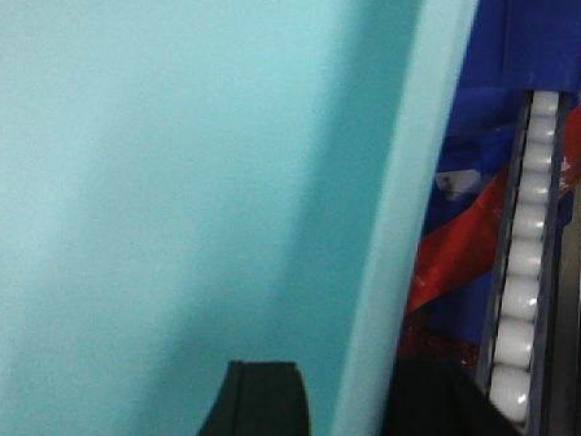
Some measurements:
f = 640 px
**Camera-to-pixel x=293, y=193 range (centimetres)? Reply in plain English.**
I'd estimate 19.9 centimeters.

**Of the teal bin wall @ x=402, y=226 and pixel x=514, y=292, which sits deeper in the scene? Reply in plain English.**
Pixel x=514, y=292.

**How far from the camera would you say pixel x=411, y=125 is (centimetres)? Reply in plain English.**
Roughly 12.6 centimeters from the viewpoint.

